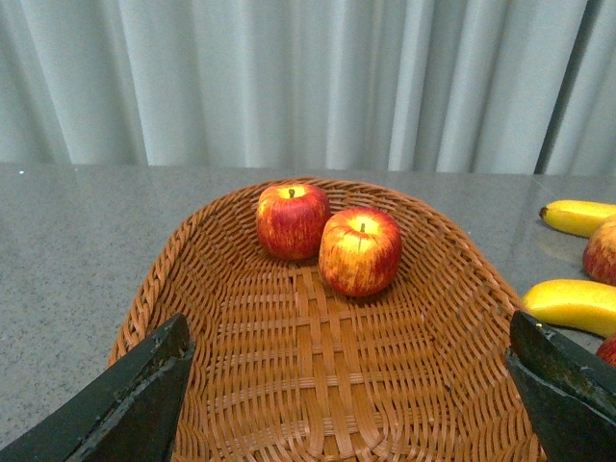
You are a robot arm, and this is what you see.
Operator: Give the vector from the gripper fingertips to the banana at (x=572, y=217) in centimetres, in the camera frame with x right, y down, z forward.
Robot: [29.4, -4.1, 33.6]
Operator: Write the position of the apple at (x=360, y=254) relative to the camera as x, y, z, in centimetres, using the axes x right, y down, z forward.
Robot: [3.9, 1.3, 28.5]
